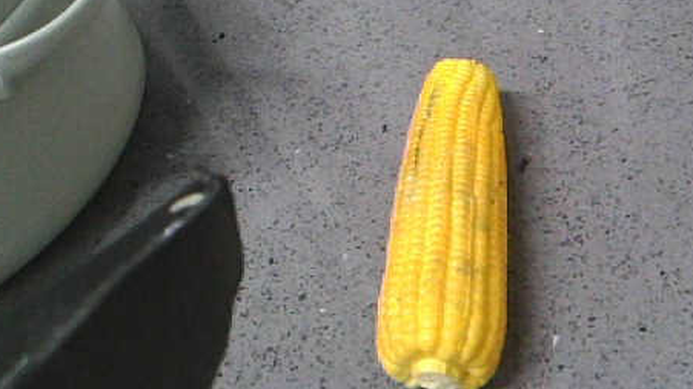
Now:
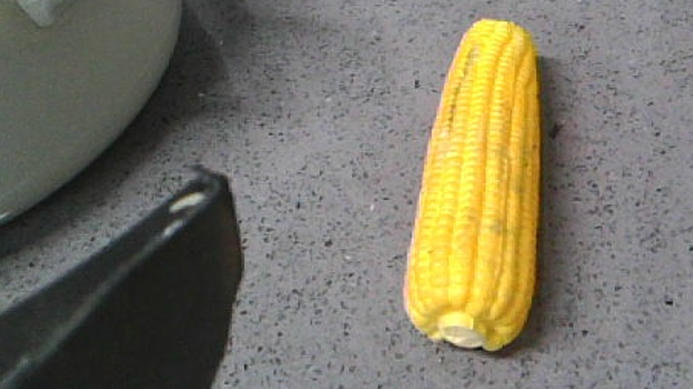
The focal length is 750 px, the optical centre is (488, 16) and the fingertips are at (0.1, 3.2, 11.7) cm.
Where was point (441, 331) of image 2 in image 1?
[416, 378]
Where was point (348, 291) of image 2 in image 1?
[323, 344]
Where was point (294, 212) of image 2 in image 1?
[267, 269]
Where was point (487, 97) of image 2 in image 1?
[451, 137]
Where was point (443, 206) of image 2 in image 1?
[410, 251]
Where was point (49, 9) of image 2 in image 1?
[5, 83]
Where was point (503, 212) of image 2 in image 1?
[471, 252]
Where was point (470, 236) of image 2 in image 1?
[438, 279]
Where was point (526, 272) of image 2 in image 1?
[496, 312]
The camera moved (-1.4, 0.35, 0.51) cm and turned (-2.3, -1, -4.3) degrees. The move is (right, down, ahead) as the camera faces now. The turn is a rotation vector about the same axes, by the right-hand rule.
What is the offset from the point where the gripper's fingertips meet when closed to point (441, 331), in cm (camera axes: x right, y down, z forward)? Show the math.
Match in image 1: (416, 378)
Lens distortion: small
Corrected for the turn = (416, 378) rotated by (2.3, 1, 4.3) degrees = (405, 335)
Disparity in x = 405 − 441 = -36 px
Pixels from centre = 405 − 488 = -83 px
Depth = (focal length × move right − pixels from centre × move ahead) ÷ disparity = (750 × (-1.4) − (-83) × 0.51) ÷ (-36) = (-1050 − (-42.33)) ÷ (-36) = -1007.67 ÷ (-36) = 28.0 cm
Right of the camera = (x − centre x) × depth ÷ focal length = (441 − 488) × 28.0 ÷ 750 = -1.8 cm
Down from the camera = (y − centre y) × depth ÷ focal length = (331 − 16) × 28.0 ÷ 750 = 11.8 cm
Offset = (right, down, depth) − fingertips = (-1.8, 11.8, 28.0) − (0.1, 3.2, 11.7) = (-1.9, 8.6, 16.3) cm
Is that point where the fingertips would close? no
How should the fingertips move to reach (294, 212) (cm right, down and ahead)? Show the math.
Match in image 1: (267, 269)
Lens distortion: small
Corrected for the turn = (267, 269) rotated by (2.3, 1, 4.3) degrees = (267, 218)
Disparity in x = 267 − 294 = -27 px
Pixels from centre = 267 − 488 = -221 px
Depth = (focal length × move right − pixels from centre × move ahead) ÷ disparity = (750 × (-1.4) − (-221) × 0.51) ÷ (-27) = (-1050 − (-112.71)) ÷ (-27) = -937.29 ÷ (-27) = 34.7 cm
Right of the camera = (x − centre x) × depth ÷ focal length = (294 − 488) × 34.7 ÷ 750 = -9.0 cm
Down from the camera = (y − centre y) × depth ÷ focal length = (212 − 16) × 34.7 ÷ 750 = 9.1 cm
Offset = (right, down, depth) − fingertips = (-9.0, 9.1, 34.7) − (0.1, 3.2, 11.7) = (-9.1, 5.9, 23.0) cm
Is that point where the fingertips would close? no
